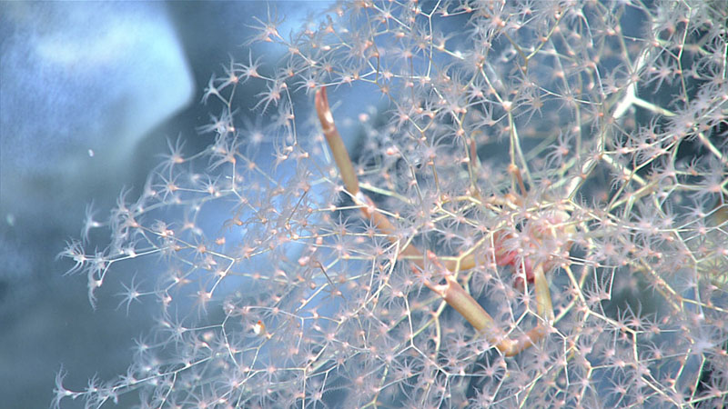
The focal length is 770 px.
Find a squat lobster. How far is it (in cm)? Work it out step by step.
Location: (468, 262)
Edges: (315, 105), (553, 314)
Span in the image = sqrt((553 - 315)^2 + (314 - 105)^2) = 317 px
Physical span: about 4.6 cm
Distance from the camera = focal length * physical span / span in the image = 770 * 4.6 / 317 = 11.2 cm
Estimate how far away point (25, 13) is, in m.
0.14
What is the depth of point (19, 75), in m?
0.14
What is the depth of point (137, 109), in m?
0.15
